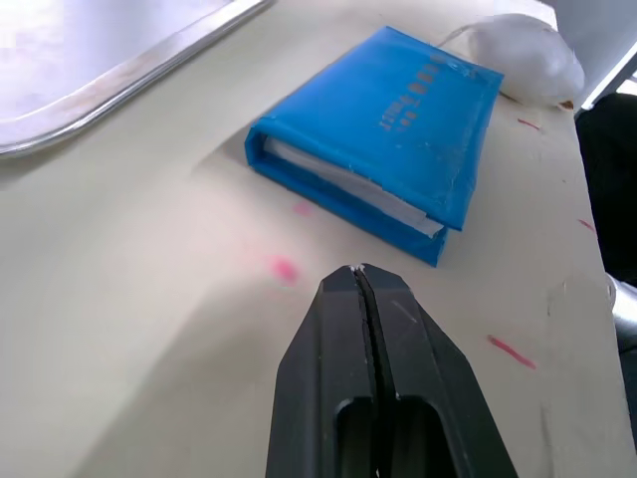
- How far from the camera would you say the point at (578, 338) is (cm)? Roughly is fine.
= 15
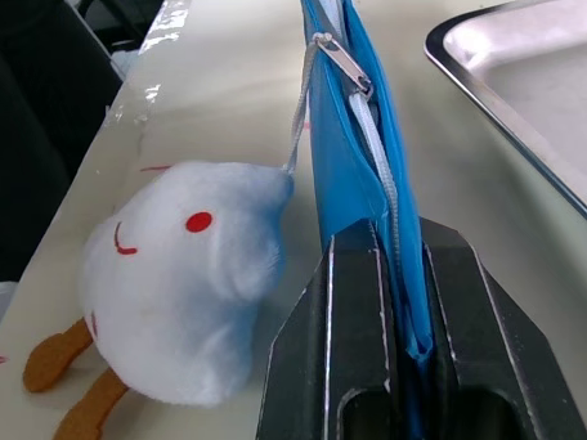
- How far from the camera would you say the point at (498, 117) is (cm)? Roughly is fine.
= 20
